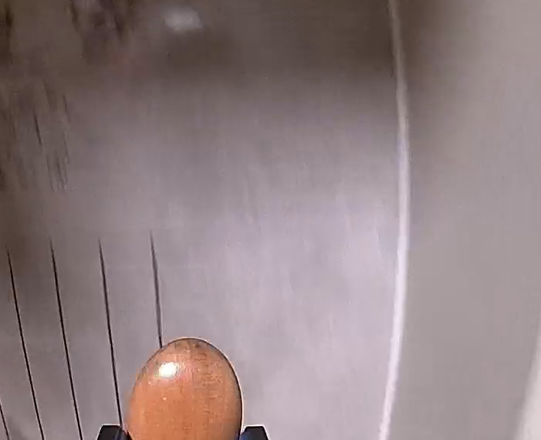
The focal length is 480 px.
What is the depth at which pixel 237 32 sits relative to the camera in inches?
12.75

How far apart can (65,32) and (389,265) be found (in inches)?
11.75

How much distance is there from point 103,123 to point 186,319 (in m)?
0.161

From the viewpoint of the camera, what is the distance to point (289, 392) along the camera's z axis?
365mm

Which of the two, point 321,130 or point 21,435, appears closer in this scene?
point 321,130

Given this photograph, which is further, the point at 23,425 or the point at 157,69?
the point at 23,425

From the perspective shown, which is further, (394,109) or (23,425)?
(23,425)

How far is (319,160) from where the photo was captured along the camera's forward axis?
33.9cm

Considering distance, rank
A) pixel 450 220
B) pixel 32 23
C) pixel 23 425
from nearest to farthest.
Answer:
pixel 450 220 < pixel 32 23 < pixel 23 425

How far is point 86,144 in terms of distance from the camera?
33.2cm

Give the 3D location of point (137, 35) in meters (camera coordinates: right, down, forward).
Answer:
(-0.090, -0.139, 0.321)

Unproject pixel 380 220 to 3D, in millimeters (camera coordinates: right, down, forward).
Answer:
(81, -2, 345)

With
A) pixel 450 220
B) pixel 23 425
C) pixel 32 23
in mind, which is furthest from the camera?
pixel 23 425

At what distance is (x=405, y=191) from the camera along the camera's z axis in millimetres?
339

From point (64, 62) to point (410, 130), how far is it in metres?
0.254

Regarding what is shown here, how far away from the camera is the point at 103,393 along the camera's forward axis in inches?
14.27

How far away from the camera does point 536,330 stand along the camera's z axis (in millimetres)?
158

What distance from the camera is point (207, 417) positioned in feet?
0.356

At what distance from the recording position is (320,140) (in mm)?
336

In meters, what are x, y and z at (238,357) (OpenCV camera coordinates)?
(-0.024, 0.106, 0.359)

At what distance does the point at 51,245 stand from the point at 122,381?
127 mm

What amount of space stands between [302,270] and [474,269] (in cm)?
15.1

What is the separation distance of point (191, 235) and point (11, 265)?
153 mm
